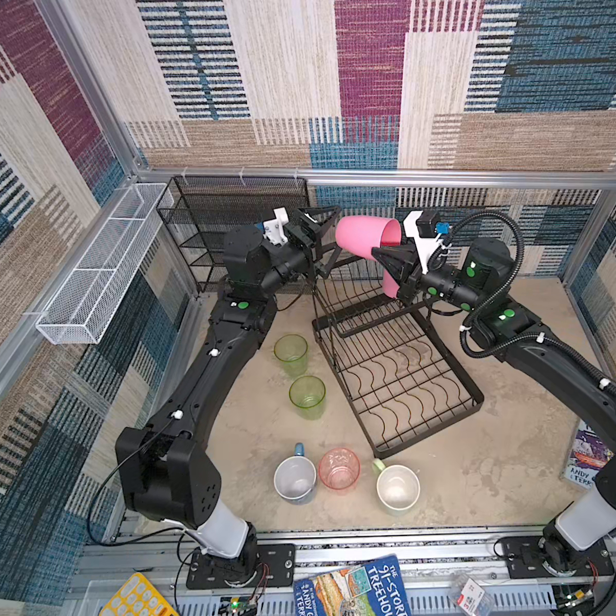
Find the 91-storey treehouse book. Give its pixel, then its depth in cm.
(371, 588), 70.3 cm
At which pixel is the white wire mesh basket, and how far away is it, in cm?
(92, 288), 75.1 cm
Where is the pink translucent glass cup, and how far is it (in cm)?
(339, 467), 86.2 cm
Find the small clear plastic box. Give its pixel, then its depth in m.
(468, 595), 0.698 m
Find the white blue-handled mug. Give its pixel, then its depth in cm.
(294, 476), 82.9 cm
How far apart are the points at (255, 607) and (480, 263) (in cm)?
72.9
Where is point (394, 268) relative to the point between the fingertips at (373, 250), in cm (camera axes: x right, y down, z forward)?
3.6, 3.2, -0.1
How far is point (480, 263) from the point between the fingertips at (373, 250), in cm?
20.4
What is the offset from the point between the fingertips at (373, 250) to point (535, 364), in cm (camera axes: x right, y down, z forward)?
21.9, 18.1, -13.7
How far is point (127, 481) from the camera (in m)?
0.448
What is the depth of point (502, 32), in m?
0.752
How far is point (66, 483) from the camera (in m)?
0.736
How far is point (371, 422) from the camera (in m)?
0.923
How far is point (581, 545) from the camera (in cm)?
62.2
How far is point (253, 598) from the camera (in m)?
0.719
